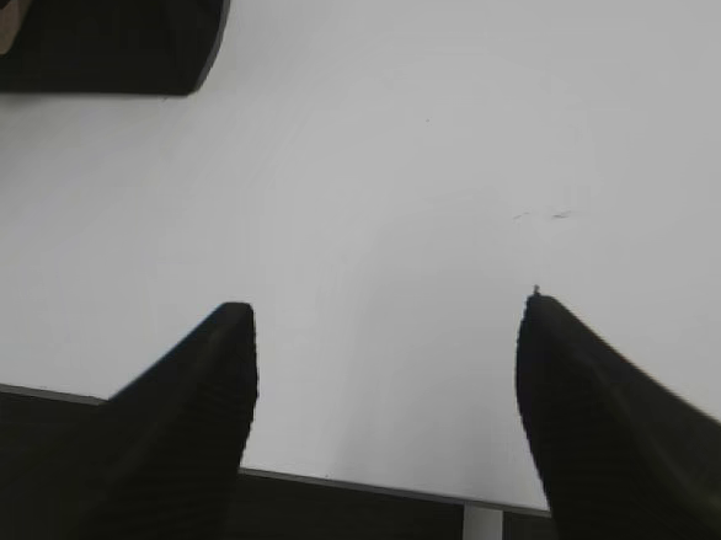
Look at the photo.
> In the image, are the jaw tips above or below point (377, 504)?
Above
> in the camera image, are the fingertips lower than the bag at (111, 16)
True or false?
True
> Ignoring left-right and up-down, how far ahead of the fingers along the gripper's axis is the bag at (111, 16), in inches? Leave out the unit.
13.2
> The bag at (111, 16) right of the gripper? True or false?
False
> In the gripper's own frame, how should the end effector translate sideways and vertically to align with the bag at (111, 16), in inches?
left: 7.1, up: 1.2
